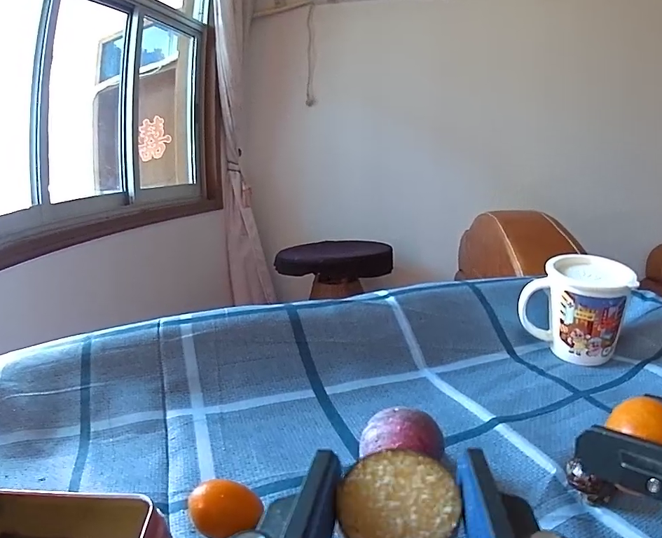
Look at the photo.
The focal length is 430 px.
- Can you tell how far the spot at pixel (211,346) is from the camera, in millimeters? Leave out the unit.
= 383
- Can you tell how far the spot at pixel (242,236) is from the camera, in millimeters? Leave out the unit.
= 2441
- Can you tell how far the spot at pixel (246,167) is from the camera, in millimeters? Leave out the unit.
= 2635
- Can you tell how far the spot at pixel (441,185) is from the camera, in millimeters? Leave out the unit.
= 2426
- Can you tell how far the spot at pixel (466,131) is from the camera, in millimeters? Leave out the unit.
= 2332
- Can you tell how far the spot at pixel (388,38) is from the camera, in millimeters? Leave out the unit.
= 2328
